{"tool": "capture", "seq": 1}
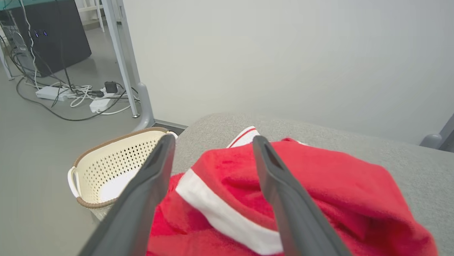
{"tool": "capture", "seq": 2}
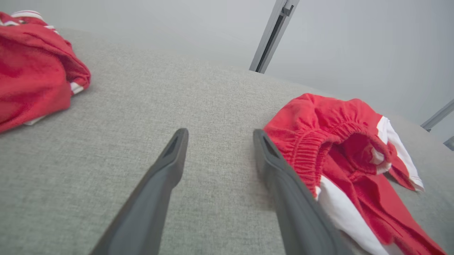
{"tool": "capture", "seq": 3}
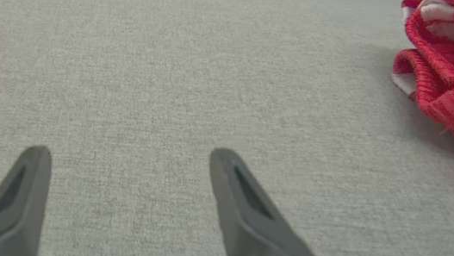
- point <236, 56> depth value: 29 centimeters.
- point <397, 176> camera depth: 23 centimeters.
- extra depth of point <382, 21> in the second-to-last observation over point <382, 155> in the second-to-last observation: 42 centimeters.
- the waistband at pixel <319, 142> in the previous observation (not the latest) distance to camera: 15 centimeters.
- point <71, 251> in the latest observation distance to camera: 15 centimeters.
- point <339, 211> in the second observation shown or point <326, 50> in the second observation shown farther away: Point <326, 50> in the second observation shown.
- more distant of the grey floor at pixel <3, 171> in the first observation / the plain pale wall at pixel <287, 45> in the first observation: The grey floor.
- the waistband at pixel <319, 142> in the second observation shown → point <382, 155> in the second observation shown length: 9 centimeters.
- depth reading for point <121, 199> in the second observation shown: 13 centimeters.
